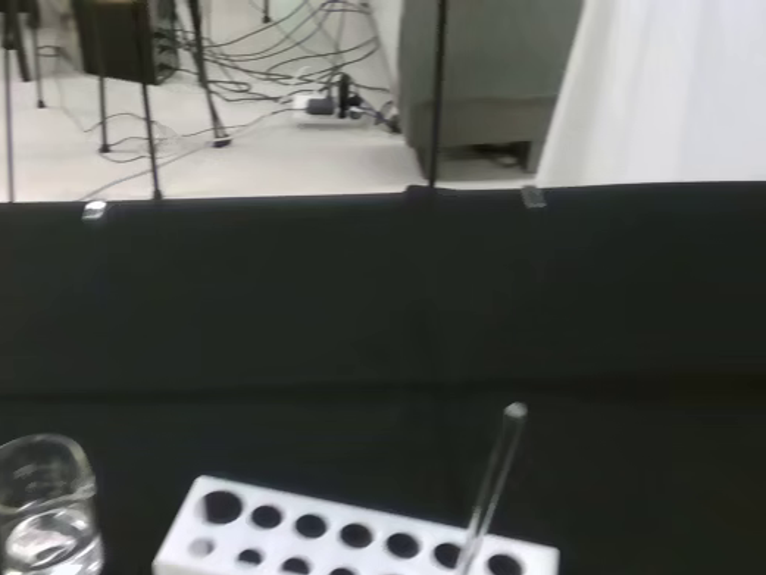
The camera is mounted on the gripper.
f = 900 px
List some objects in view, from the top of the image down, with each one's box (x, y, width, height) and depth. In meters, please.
1. white curtain: [537, 0, 229, 187], 1.483 m
2. gray cabinet: [397, 0, 185, 169], 2.371 m
3. white power strip: [293, 93, 78, 35], 2.927 m

